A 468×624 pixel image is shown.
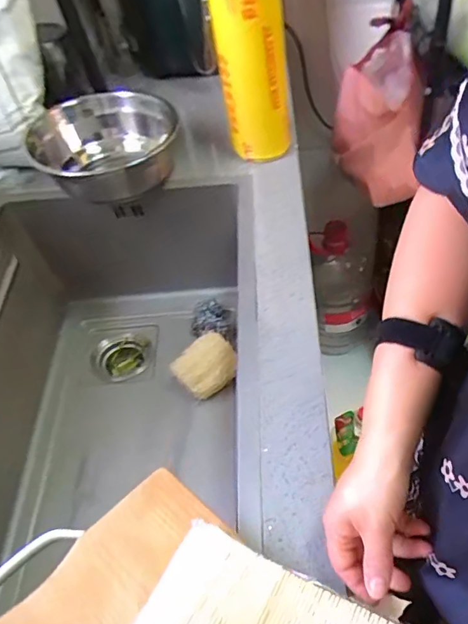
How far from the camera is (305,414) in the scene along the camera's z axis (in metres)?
0.470

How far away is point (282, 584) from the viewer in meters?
0.329

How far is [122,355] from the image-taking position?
2.975 feet

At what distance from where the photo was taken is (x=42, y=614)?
0.350 meters

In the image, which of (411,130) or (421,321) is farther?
(411,130)

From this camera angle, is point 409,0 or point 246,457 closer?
point 246,457

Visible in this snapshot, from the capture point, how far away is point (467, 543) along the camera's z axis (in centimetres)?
27.0

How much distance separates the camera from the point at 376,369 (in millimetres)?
353

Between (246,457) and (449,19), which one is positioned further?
(449,19)

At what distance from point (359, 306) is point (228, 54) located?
2.990 ft

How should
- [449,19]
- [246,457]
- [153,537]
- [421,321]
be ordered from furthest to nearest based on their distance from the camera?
[449,19], [246,457], [153,537], [421,321]

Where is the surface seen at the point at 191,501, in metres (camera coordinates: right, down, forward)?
(-0.037, 0.169, 0.397)

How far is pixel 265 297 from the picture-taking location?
59.6 cm

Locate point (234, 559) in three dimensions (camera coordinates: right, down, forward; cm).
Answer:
(-0.1, 20.0, 34.6)

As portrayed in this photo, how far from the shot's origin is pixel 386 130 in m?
0.970

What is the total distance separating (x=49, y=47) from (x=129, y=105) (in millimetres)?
182

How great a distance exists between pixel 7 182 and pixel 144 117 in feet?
0.773

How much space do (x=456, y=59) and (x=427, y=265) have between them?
677mm

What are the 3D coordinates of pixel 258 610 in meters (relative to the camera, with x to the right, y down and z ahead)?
(0.017, 0.230, 0.319)

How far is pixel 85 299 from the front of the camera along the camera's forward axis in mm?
968

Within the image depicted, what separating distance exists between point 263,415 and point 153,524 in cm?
15.3

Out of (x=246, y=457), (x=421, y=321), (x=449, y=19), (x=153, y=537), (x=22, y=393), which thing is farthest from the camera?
(x=22, y=393)

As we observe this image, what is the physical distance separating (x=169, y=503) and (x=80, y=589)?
0.095 m
